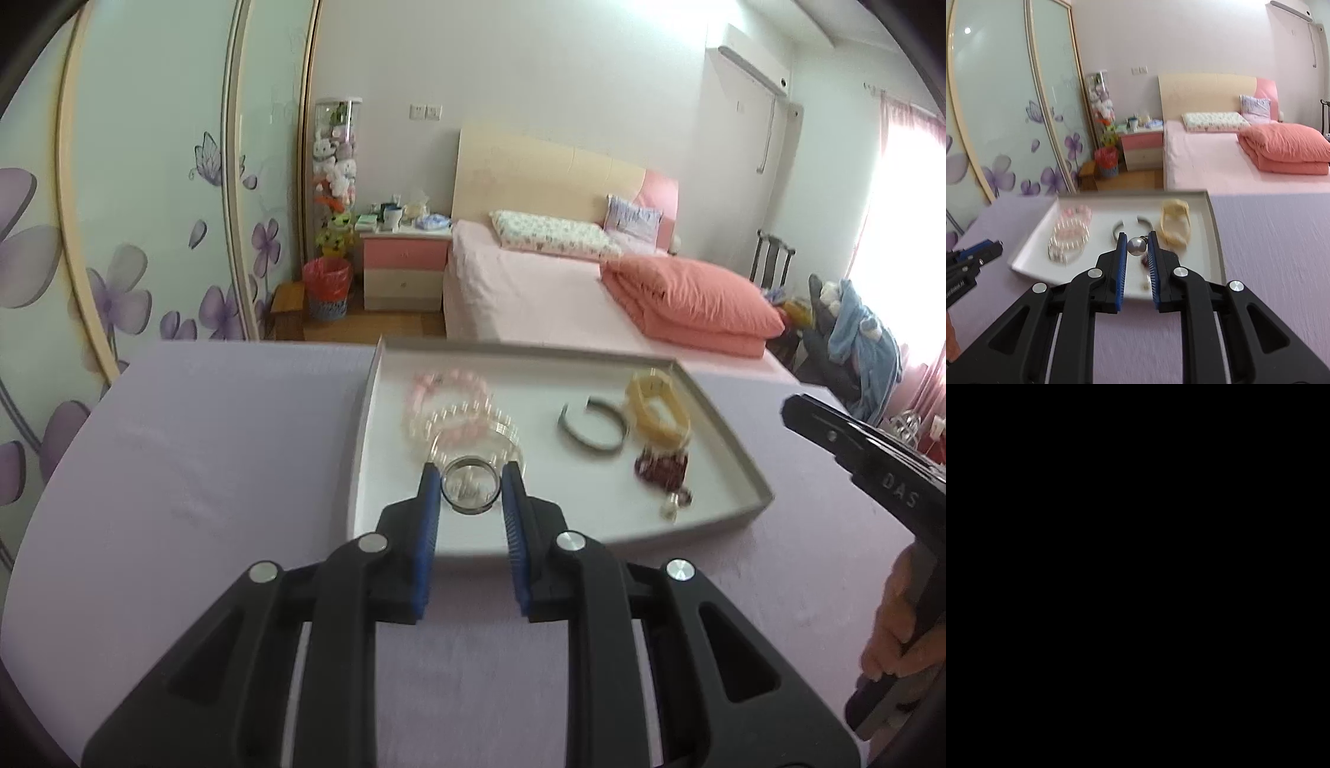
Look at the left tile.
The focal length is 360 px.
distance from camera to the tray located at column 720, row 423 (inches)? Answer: 11.8 inches, roughly.
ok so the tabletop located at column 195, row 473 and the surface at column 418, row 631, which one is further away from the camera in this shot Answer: The farther one is the tabletop located at column 195, row 473.
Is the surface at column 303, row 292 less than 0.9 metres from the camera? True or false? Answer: false
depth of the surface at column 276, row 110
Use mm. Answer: The surface at column 276, row 110 sits about 1126 millimetres away.
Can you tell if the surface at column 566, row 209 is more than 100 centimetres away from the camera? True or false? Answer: true
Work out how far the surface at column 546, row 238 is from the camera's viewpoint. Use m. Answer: I'd say 1.648 metres.
